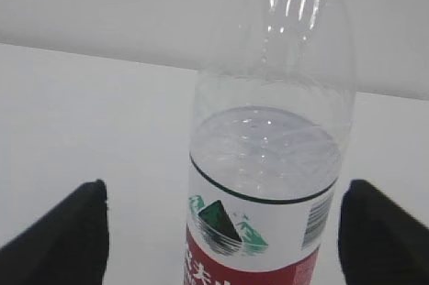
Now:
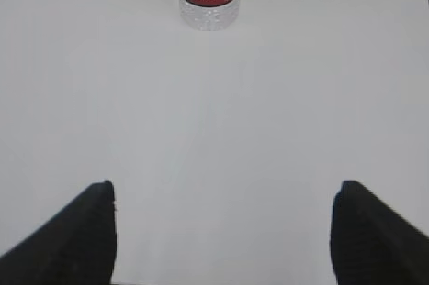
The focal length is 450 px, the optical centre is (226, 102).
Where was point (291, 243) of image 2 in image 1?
out of view
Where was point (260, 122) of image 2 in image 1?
out of view
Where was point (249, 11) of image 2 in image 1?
out of view
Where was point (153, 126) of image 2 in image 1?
out of view
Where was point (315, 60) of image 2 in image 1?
out of view
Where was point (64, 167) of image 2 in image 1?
out of view
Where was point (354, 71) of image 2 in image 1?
out of view
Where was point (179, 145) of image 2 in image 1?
out of view
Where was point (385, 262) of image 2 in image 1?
on the gripper
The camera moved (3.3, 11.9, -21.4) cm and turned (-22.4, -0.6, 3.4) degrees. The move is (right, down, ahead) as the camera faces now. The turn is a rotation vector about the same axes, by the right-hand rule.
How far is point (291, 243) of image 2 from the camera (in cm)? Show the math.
Match in image 1: out of view, so can't triangulate
Estimated depth ≈ 34.5 cm
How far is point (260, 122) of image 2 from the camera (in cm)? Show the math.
Match in image 1: out of view, so can't triangulate
Estimated depth ≈ 41.2 cm
